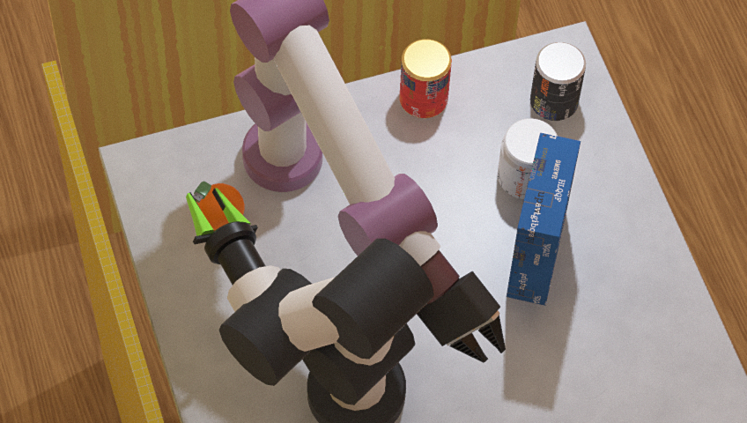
For my depth test, please say which of the spot at x=440, y=35 and the can at pixel x=425, y=78 is the farther object.
Answer: the spot at x=440, y=35
Pick the nearer of the spot at x=230, y=104 and the box at pixel x=543, y=218.
Answer: the box at pixel x=543, y=218
The spot at x=214, y=63 — depth (cm)? Round it. Say it as you would aloud.
Answer: three hundred forty-seven centimetres
How far away does the spot at x=310, y=362 sit from the point where this was shot (cm)? Round it. Say it as you would aloud.
Answer: two hundred seventy-seven centimetres
